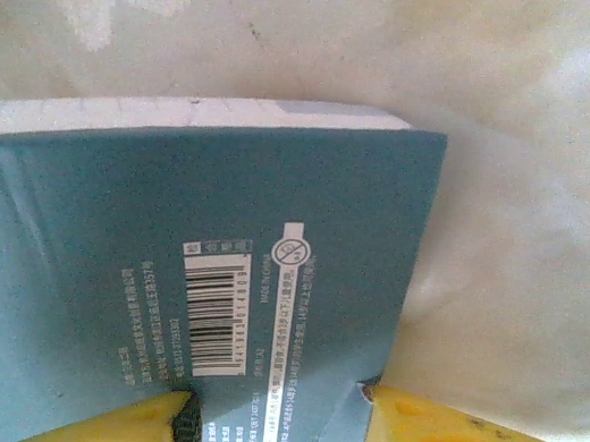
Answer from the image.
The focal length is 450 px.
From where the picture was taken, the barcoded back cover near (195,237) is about 2.6 inches away.
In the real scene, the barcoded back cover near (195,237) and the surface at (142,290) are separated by 0.6 inches, point to point.
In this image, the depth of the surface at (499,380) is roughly 3.4 inches.
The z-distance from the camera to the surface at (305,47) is 2.7 inches.
